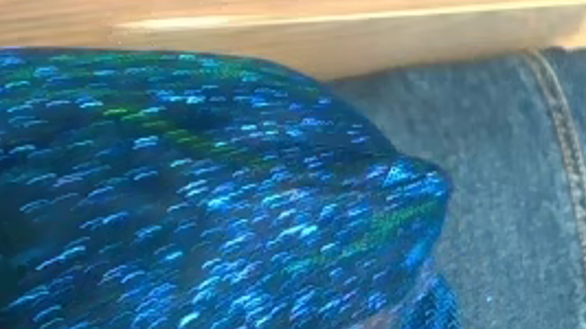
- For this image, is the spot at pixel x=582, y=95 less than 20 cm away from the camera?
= No
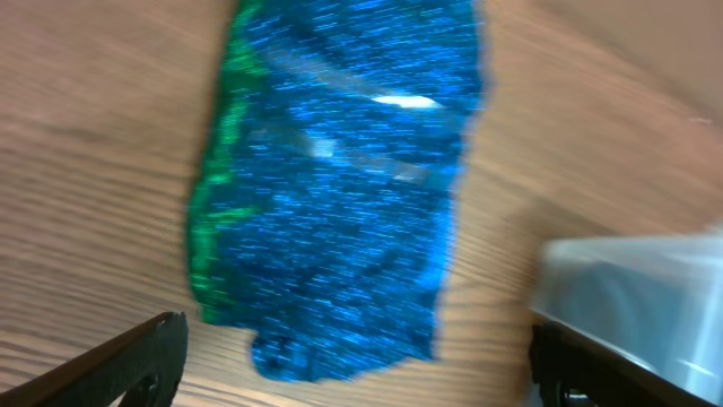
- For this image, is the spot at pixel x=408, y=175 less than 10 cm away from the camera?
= No
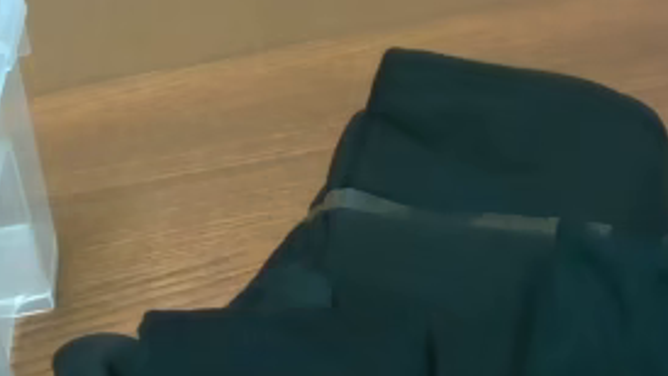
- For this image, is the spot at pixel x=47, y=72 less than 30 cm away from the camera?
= No
